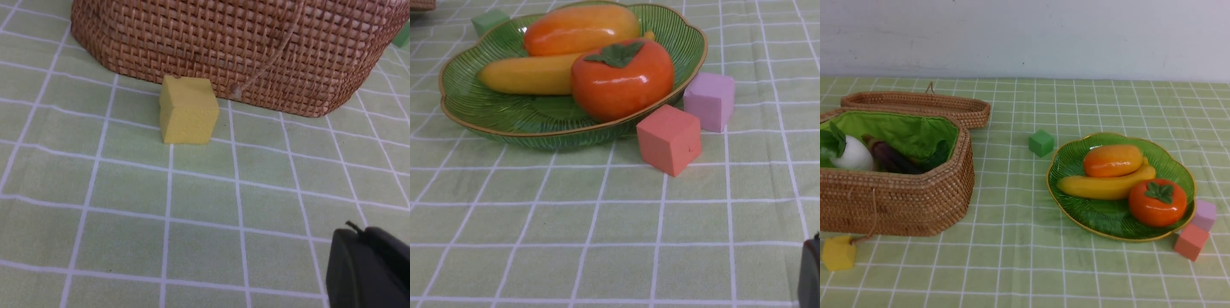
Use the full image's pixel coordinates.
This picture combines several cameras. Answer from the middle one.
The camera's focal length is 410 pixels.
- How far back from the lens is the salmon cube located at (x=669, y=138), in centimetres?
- The estimated depth of the salmon cube located at (x=669, y=138) from the camera is 29.3 cm.
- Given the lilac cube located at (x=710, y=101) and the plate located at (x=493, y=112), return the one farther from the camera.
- Between the plate located at (x=493, y=112) and the lilac cube located at (x=710, y=101), the one that lies farther from the camera is the plate.
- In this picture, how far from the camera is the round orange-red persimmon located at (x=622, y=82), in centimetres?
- In this image, the depth of the round orange-red persimmon located at (x=622, y=82) is roughly 31.6 cm.
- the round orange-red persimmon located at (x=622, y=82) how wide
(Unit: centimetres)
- The estimated width of the round orange-red persimmon located at (x=622, y=82) is 8.5 cm.
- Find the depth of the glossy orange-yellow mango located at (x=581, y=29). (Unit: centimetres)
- The glossy orange-yellow mango located at (x=581, y=29) sits 38.0 cm from the camera.
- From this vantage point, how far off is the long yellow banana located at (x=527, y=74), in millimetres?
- The long yellow banana located at (x=527, y=74) sits 375 mm from the camera.
